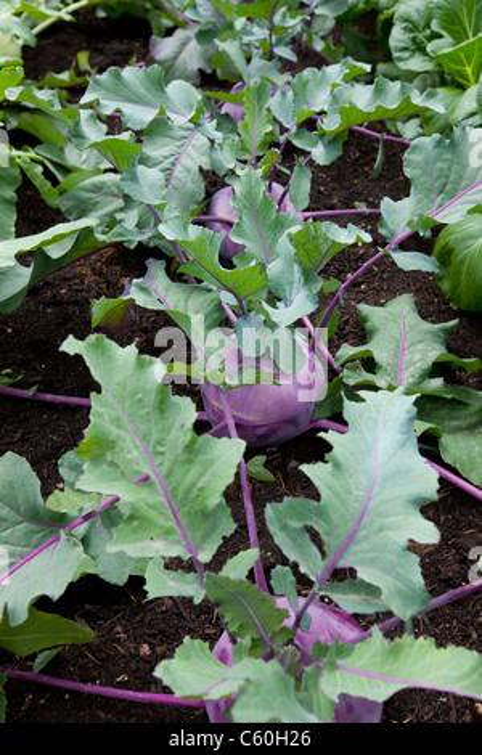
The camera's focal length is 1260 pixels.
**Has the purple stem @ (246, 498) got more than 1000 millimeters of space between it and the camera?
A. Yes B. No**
B

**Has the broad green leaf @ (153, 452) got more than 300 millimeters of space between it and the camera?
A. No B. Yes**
B

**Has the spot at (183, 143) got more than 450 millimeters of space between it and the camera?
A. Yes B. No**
A

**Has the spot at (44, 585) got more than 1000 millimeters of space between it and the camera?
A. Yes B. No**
B

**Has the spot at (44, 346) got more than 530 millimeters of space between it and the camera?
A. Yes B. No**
A

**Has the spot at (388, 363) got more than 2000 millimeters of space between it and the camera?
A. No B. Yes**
A

